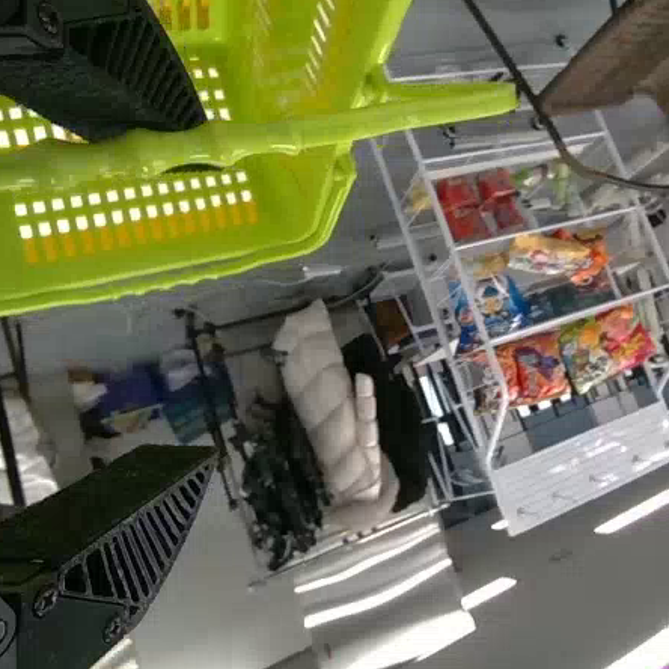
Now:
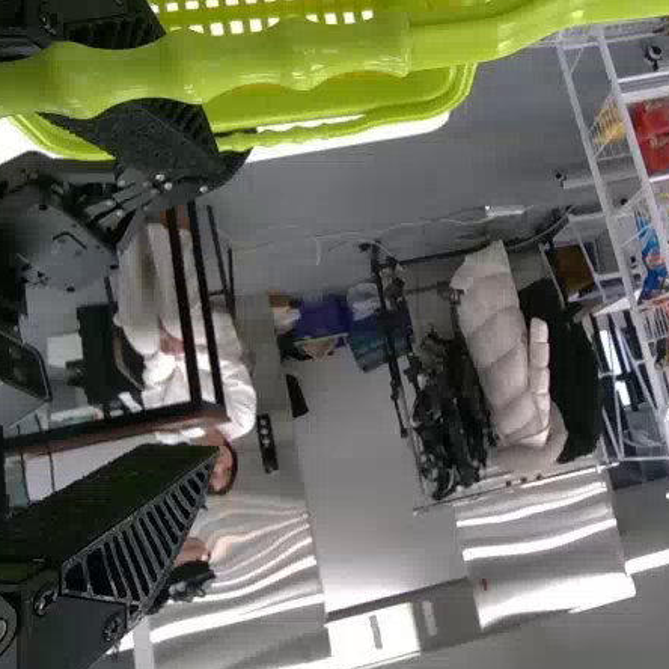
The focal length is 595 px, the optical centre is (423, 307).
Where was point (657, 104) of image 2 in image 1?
[457, 181]
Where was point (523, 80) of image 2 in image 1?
hidden
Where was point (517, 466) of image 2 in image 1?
[353, 522]
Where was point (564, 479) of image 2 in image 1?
[399, 528]
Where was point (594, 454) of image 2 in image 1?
[425, 498]
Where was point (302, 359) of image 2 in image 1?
[109, 437]
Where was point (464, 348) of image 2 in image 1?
[292, 410]
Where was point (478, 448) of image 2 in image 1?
[312, 510]
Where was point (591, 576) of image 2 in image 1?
[432, 619]
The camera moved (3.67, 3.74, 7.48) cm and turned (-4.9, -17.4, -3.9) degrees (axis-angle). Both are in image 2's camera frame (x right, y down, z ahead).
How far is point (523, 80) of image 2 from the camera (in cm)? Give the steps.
Same point in image 1: hidden, so can't triangulate
Depth ≈ 216.7 cm
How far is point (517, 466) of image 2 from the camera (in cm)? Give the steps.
Same point in image 1: (353, 522)
Lens distortion: small
With the camera's turn undone = (353, 522) rotated by (4.9, 17.4, 3.9) degrees = (522, 468)
Parallax in x = 522 - 517 = 5 px, too small to triangulate
Depth ≈ 342.4 cm
